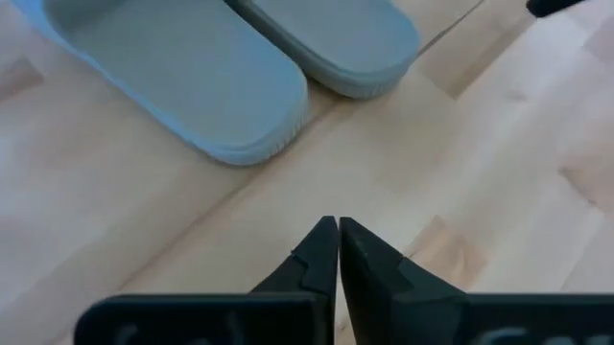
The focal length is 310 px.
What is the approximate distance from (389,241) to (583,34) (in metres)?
0.267

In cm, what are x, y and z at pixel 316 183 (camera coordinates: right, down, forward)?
(0.4, 0.5, 19.9)

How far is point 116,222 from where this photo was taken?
0.582 ft

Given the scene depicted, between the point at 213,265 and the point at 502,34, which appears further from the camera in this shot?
the point at 502,34

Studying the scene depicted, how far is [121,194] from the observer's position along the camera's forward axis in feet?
0.598

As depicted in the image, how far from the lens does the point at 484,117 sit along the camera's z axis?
9.14 inches

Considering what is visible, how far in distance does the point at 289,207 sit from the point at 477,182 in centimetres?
13.2

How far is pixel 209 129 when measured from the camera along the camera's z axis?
174 millimetres

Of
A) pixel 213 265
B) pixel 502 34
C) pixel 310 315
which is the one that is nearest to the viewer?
pixel 310 315

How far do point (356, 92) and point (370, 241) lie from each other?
0.146 m

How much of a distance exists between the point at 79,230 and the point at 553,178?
0.313 meters

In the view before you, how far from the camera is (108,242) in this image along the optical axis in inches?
6.84

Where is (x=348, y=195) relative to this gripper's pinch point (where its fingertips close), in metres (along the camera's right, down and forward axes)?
(0.015, -0.006, 0.090)

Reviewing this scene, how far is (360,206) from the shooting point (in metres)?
0.199

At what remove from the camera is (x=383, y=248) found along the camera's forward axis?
7.8 centimetres

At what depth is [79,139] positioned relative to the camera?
0.189 meters

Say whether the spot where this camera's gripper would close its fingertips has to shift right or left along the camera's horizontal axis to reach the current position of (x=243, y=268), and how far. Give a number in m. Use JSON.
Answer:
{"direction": "left", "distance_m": 0.048}

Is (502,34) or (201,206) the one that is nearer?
(201,206)

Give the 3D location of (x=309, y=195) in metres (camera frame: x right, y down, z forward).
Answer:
(0.000, 0.012, 0.197)

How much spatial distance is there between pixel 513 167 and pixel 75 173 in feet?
0.948

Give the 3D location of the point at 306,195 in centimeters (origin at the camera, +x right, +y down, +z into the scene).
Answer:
(-0.2, 1.3, 19.6)

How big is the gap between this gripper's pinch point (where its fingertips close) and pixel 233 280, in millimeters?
94

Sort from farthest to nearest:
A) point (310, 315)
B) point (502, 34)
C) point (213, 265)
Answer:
1. point (502, 34)
2. point (213, 265)
3. point (310, 315)

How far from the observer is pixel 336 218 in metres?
0.194

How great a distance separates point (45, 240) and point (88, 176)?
4.0cm

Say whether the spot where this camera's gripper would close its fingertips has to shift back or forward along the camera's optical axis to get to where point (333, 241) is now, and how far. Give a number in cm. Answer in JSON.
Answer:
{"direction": "back", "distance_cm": 2.6}
